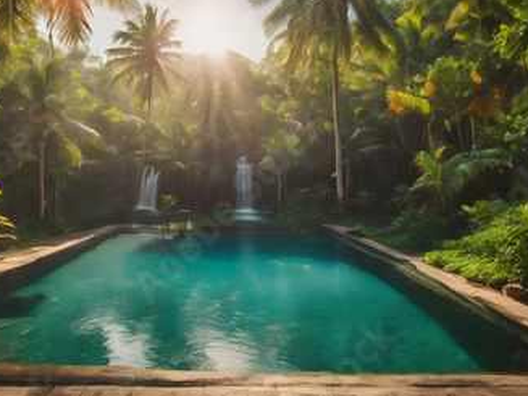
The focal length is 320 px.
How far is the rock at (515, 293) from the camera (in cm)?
440.2
